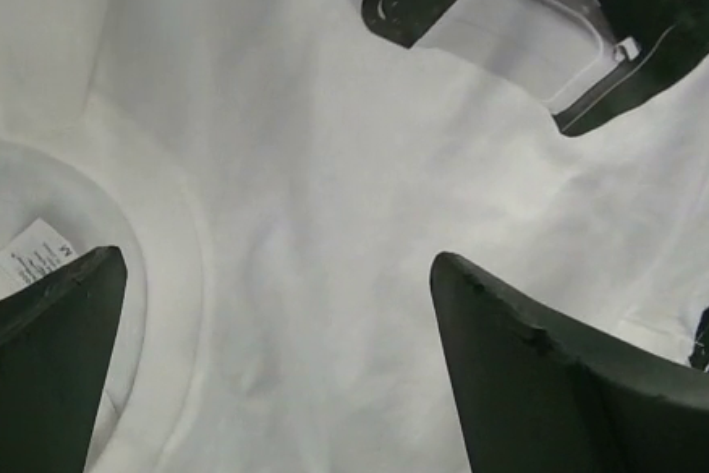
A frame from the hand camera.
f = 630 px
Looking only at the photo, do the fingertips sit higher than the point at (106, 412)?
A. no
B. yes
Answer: B. yes
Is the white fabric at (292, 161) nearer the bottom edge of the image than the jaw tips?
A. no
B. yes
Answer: A. no
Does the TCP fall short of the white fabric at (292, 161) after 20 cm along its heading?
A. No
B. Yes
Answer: A. No
